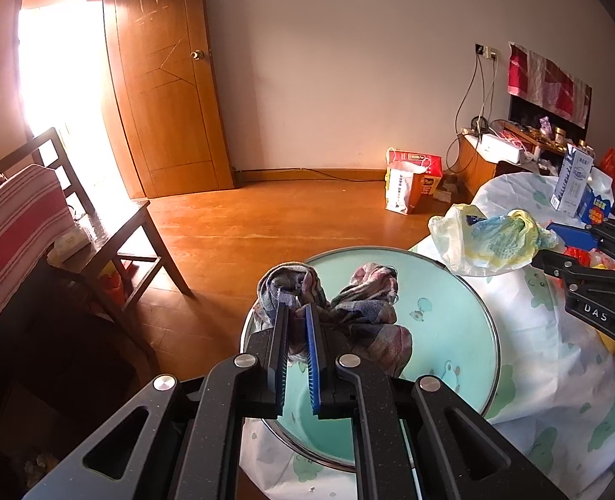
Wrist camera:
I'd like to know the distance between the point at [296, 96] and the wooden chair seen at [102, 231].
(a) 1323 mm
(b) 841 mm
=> a
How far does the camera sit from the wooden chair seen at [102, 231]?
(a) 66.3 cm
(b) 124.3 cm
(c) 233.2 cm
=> a
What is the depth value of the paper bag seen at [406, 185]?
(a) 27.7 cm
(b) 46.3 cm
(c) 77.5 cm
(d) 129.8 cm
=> d
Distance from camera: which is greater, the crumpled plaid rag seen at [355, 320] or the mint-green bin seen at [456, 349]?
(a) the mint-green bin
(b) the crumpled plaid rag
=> a
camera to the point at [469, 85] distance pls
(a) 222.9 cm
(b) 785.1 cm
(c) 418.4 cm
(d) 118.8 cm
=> d
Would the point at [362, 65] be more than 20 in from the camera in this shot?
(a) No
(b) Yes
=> b
